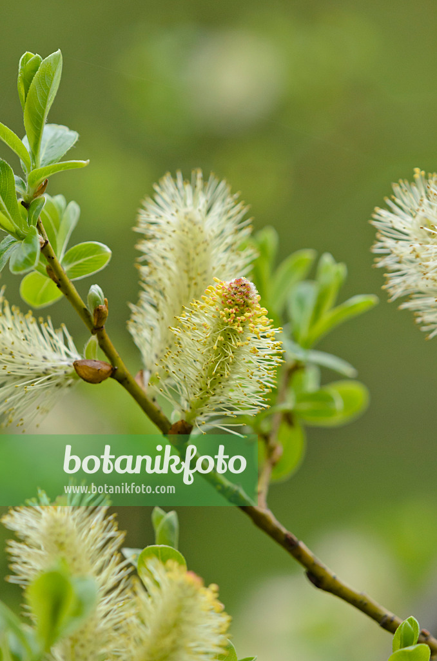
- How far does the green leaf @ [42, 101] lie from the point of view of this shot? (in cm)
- Around 16.4cm
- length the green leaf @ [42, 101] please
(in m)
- Around 0.020m
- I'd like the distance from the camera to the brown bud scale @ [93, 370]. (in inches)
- Around 6.9in
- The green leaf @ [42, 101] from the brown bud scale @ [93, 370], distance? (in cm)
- Around 5.0cm
